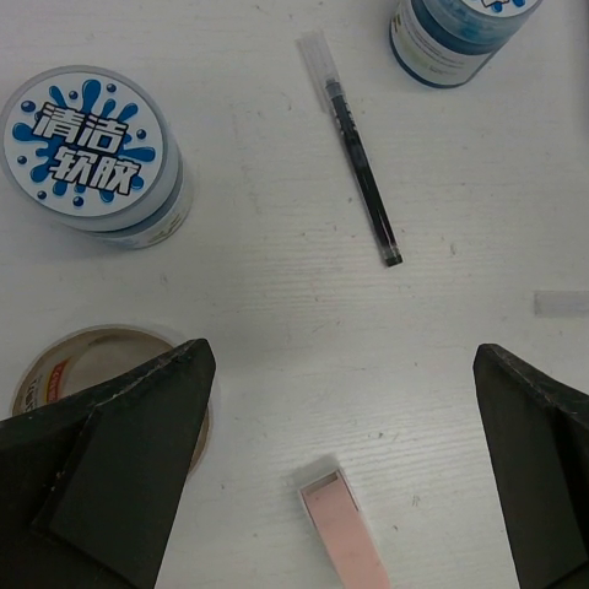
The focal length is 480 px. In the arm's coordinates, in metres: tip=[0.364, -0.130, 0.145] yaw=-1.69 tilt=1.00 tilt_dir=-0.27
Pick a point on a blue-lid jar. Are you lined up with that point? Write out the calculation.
Blue-lid jar: pixel (443, 39)
Spot straight below the gripper: (297, 349)
Offset right in the image: about 0.066 m
Offset up in the image: about 0.161 m
Image right, in the arm's axes = (cos(yaw), sin(yaw)) = (cos(-1.69), sin(-1.69)) = (-0.119, -0.993)
Image up, in the arm's axes = (-sin(yaw), cos(yaw)) = (0.993, -0.119)
Move = offset right * image right + offset up * image up = 0.066 * (-0.119, -0.993) + 0.161 * (0.993, -0.119) = (0.152, -0.085) m
Goal = tip + move = (0.364, -0.130) + (0.152, -0.085) = (0.516, -0.215) m
Length of the move = sqrt(0.152^2 + (-0.085)^2) = 0.174 m
Lined up (within 0.02 m)? 0.174 >= 0.02, so no
